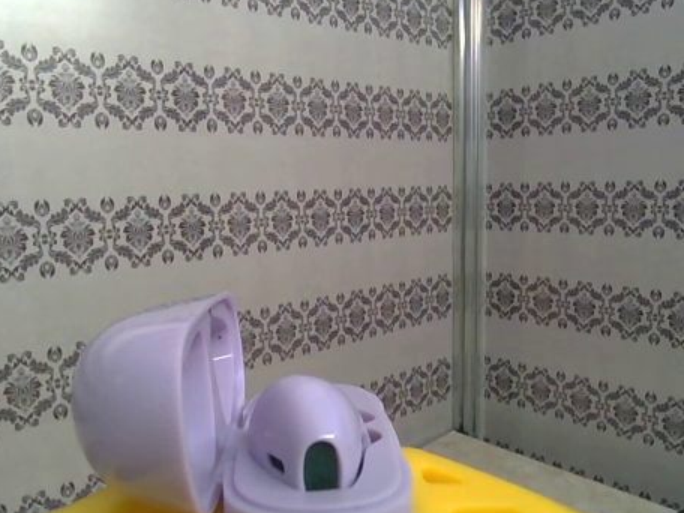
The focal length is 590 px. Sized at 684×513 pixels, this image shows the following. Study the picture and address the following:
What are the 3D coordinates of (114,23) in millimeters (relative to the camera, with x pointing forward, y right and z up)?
(548, -215, 220)

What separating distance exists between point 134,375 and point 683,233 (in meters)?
0.778

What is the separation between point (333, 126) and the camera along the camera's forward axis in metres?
0.742

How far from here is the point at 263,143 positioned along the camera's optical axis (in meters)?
0.672

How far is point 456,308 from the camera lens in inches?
36.79

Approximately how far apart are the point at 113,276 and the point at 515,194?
0.571 metres

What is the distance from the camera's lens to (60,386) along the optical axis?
53.6cm

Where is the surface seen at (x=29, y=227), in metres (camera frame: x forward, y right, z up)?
(0.509, -0.277, 0.026)

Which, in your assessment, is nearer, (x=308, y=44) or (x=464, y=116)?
(x=308, y=44)

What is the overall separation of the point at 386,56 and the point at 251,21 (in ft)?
0.712

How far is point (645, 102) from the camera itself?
72.5 centimetres

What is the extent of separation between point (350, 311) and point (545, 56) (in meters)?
0.436

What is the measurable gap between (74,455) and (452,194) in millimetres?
628

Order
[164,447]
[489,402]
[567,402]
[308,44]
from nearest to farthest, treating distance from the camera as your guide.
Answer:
[164,447] < [308,44] < [567,402] < [489,402]

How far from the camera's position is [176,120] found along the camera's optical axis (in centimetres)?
59.8

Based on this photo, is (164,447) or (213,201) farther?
(213,201)

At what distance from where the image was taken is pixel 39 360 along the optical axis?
20.56 inches

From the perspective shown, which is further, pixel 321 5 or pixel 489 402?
pixel 489 402

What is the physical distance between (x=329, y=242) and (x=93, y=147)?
31.1 centimetres

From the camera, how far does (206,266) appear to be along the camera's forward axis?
0.633 metres

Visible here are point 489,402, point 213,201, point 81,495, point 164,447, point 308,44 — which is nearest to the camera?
point 164,447

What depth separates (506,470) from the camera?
77.9 cm

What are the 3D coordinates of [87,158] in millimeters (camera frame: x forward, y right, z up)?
(539, -237, 91)
